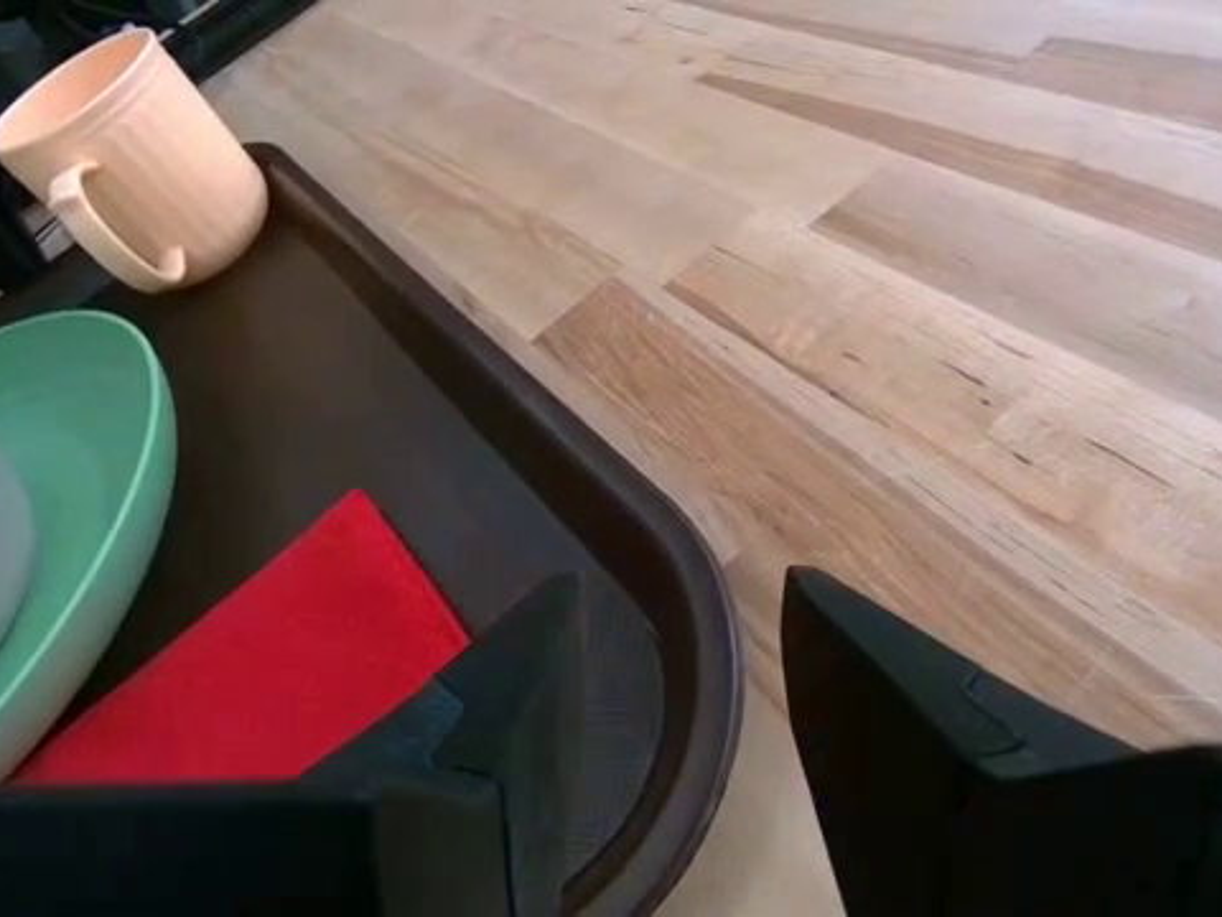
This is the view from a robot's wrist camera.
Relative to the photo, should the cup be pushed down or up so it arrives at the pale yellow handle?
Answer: Down.
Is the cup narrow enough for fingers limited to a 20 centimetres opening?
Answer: Yes.
